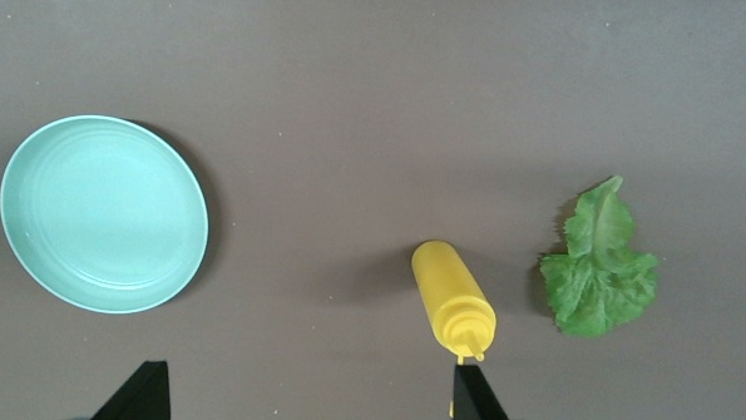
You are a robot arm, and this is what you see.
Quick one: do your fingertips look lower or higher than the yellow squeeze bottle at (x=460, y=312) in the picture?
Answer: lower
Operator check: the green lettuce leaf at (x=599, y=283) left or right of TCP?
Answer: right
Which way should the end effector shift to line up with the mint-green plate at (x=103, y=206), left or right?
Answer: left
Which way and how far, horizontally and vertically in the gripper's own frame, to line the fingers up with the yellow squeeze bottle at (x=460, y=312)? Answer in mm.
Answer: right: 95 and down: 45
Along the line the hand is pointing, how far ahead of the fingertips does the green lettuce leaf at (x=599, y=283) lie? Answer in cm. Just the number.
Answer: 31.9
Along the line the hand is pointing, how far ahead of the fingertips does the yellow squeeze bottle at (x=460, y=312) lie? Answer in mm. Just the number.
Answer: 184
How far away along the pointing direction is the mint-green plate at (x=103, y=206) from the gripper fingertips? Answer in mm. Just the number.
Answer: 321
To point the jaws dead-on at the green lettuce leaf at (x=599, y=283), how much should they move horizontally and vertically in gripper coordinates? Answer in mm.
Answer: right: 271 and down: 65
